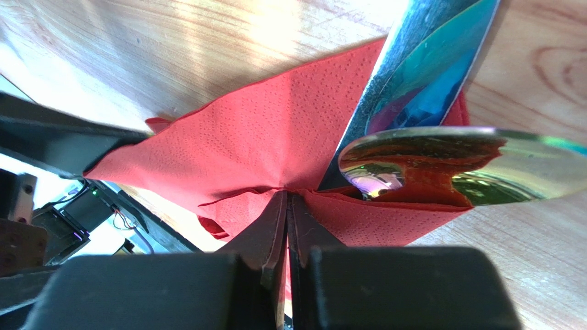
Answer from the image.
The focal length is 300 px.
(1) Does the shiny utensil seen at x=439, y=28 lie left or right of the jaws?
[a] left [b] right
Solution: b
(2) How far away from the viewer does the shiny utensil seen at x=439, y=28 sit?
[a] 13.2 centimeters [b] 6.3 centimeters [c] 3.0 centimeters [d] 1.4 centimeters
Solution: b
